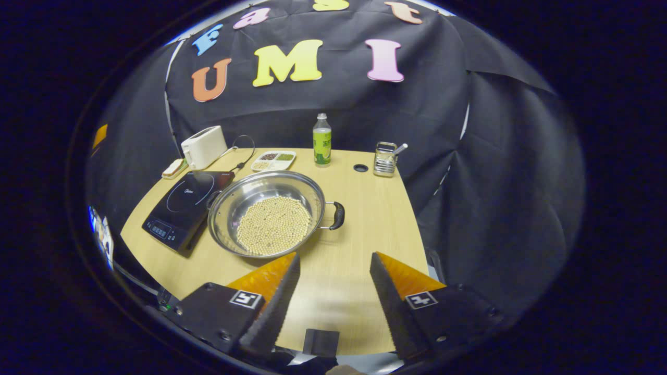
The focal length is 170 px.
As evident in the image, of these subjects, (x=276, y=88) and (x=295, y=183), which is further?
(x=276, y=88)

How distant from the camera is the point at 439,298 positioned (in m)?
0.058

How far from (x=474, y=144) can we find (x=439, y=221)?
57.4cm

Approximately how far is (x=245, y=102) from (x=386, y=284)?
95.8cm

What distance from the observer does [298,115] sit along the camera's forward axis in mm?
734

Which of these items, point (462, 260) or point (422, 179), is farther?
point (422, 179)

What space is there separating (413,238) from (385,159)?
0.304 meters

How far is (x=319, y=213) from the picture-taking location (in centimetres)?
32.9

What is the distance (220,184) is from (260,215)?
0.193 m

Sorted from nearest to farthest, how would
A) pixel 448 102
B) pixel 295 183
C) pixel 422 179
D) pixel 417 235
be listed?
pixel 417 235 → pixel 295 183 → pixel 448 102 → pixel 422 179

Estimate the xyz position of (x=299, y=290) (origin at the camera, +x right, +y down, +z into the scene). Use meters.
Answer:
(-0.064, 0.203, 0.249)

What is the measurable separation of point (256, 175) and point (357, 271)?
0.366 meters

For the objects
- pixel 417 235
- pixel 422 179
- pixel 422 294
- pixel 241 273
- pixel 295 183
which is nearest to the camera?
pixel 422 294

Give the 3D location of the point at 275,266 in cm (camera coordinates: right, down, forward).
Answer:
(-4.6, 6.6, 11.2)

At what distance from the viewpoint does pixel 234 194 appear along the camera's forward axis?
1.233 feet

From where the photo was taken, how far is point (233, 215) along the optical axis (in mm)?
360

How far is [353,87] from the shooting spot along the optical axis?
62.7cm

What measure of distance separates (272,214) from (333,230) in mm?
161

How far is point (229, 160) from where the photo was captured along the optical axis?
0.657 m

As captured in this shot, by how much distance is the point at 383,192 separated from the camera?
0.489 m

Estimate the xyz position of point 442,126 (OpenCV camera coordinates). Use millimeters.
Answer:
(549, -375, 664)

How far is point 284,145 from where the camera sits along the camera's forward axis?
2.741 ft
